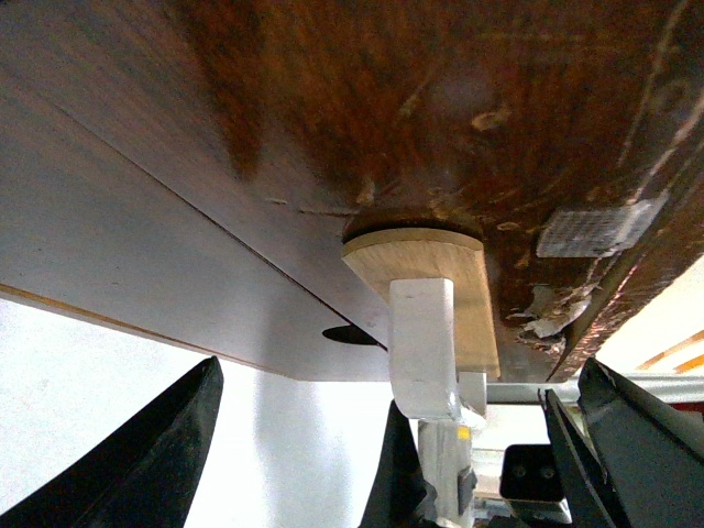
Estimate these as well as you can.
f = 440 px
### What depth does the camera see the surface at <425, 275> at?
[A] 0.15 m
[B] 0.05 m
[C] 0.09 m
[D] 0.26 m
C

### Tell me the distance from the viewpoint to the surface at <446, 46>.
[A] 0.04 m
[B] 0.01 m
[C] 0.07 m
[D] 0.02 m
A

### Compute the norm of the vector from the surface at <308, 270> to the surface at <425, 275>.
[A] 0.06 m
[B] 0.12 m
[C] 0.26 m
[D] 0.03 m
D

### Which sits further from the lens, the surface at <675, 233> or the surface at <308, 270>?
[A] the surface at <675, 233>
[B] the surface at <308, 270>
B

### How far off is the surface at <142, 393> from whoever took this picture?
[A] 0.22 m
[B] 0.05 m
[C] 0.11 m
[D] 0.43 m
A

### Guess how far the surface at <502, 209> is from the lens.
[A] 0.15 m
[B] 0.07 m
B

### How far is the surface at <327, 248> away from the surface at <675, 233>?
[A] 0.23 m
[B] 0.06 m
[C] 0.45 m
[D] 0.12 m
B

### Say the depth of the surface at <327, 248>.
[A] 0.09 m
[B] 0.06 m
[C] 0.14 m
A

